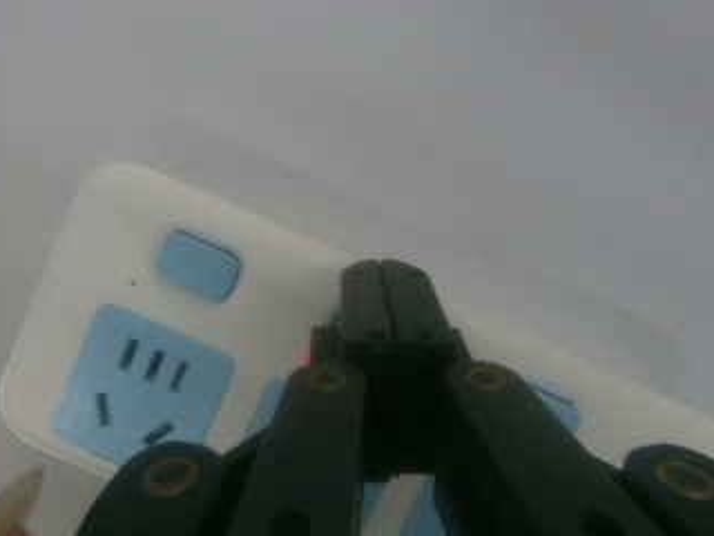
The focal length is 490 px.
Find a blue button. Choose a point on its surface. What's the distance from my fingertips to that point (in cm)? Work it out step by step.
Where the fingertips would meet: pixel (374, 296), depth: about 11.2 cm
Blue button: pixel (197, 264), depth: about 10.9 cm
Ahead = object depth - fingertip depth = 10.9 - 11.2 = -0.3 cm
Right of the fingertips: about -4.0 cm
Down from the fingertips: about -0.7 cm
Distance = sqrt(ahead^2 + right^2 + down^2) = sqrt((-0.3)^2 + (-4.0)^2 + (-0.7)^2) = 4.1 cm
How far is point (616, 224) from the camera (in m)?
0.138
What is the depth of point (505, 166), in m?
0.137
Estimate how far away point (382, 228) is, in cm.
13.8
